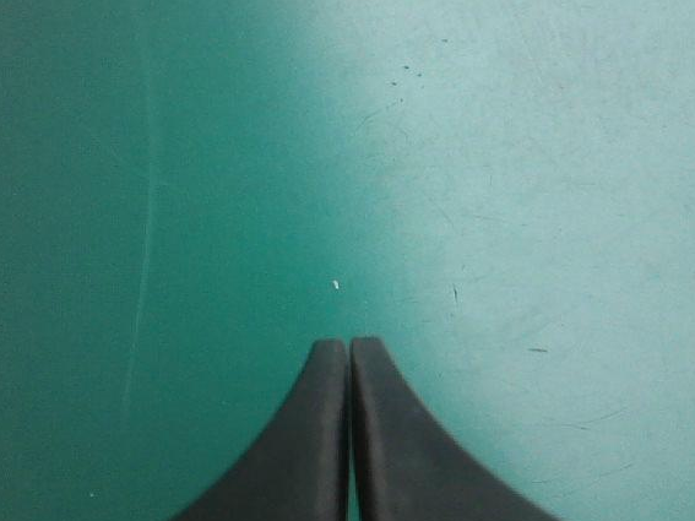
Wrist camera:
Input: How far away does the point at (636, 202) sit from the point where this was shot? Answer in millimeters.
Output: 327
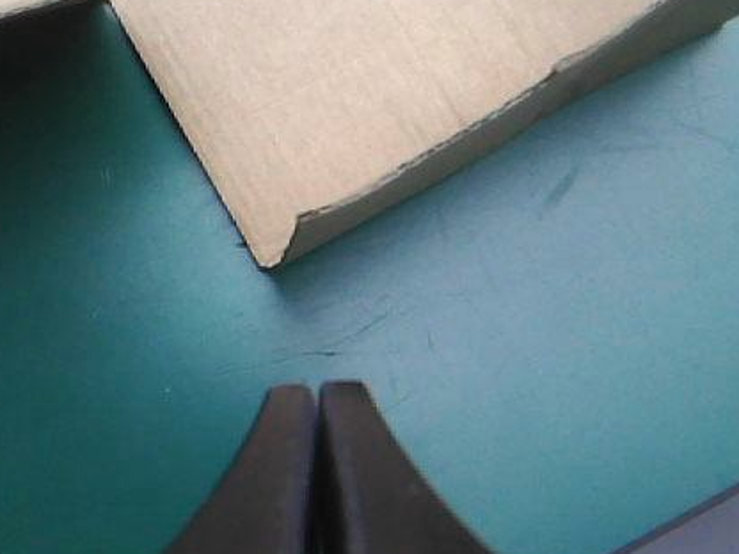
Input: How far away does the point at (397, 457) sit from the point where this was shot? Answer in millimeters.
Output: 96
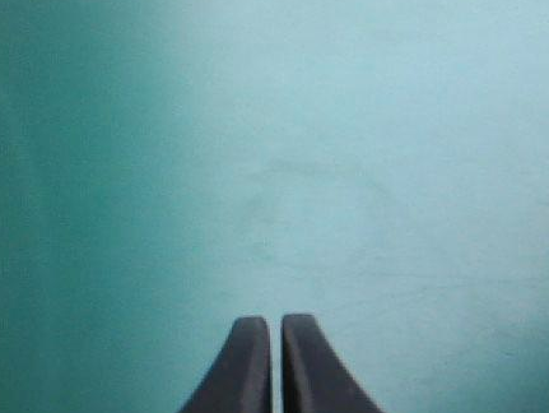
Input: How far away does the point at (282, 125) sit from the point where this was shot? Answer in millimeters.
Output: 434
